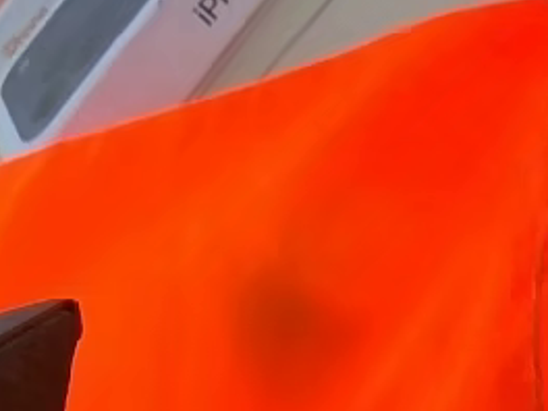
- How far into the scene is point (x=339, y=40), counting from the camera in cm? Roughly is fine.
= 22
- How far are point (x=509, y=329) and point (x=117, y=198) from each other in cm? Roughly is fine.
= 12
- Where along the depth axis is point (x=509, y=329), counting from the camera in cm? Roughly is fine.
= 9
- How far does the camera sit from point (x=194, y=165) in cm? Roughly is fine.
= 18
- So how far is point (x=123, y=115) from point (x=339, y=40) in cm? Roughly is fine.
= 7
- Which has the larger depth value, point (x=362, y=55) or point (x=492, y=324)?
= point (x=362, y=55)
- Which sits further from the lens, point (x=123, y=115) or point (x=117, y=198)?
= point (x=123, y=115)
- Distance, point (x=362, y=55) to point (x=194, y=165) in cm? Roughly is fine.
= 5
